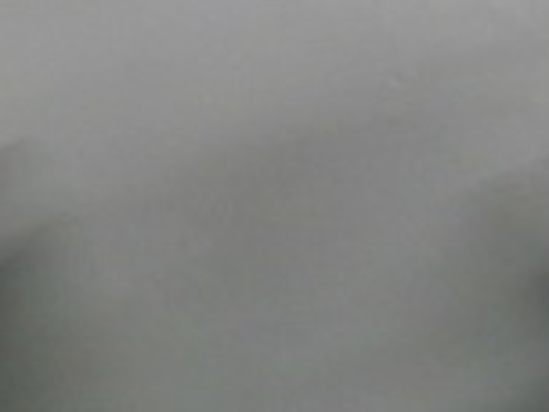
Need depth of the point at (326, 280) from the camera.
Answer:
11.5 cm
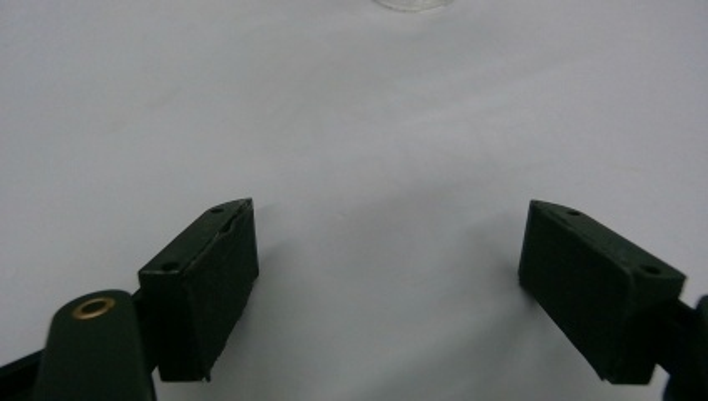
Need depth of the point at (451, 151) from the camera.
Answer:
13.2 cm
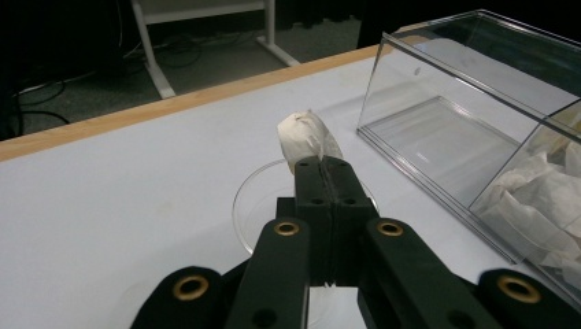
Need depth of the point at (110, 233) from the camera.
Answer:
22.9 cm
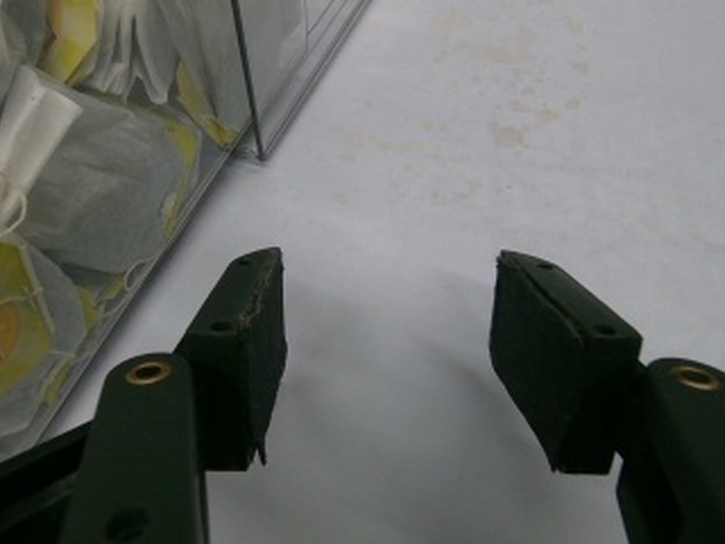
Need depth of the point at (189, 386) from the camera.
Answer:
6.3 cm
